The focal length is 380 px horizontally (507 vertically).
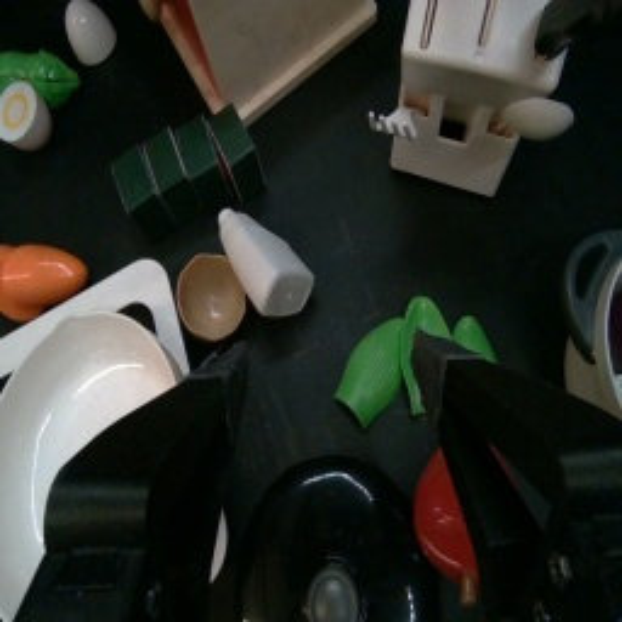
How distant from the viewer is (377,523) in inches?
8.35

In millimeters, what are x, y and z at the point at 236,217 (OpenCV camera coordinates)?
(-50, -45, 252)

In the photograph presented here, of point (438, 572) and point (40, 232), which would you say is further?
point (40, 232)

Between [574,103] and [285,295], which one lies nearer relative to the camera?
[285,295]

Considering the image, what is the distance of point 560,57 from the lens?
0.539ft

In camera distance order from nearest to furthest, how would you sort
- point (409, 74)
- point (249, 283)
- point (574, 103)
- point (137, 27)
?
point (409, 74) → point (249, 283) → point (574, 103) → point (137, 27)

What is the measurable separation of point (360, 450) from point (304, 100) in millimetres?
209

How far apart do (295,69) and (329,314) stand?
0.157 metres

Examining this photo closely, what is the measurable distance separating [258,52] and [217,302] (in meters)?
0.143

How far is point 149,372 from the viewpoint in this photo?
0.754 feet

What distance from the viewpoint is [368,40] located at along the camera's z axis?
319 mm

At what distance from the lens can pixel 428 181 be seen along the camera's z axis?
0.276 meters

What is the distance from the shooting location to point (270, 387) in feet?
0.812

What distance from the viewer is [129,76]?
0.339m

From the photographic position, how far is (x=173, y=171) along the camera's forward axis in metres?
0.258

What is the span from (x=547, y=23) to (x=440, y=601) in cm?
21.1

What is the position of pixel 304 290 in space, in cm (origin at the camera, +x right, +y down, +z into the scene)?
(-0.5, -0.9, 24.6)

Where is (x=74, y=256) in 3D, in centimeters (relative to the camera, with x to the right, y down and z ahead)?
(-17.2, -2.9, 27.3)

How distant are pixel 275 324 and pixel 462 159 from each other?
0.484ft

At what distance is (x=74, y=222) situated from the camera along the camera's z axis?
30.1 cm

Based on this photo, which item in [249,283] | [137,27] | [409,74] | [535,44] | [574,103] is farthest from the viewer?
[137,27]

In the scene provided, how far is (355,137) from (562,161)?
0.148 m
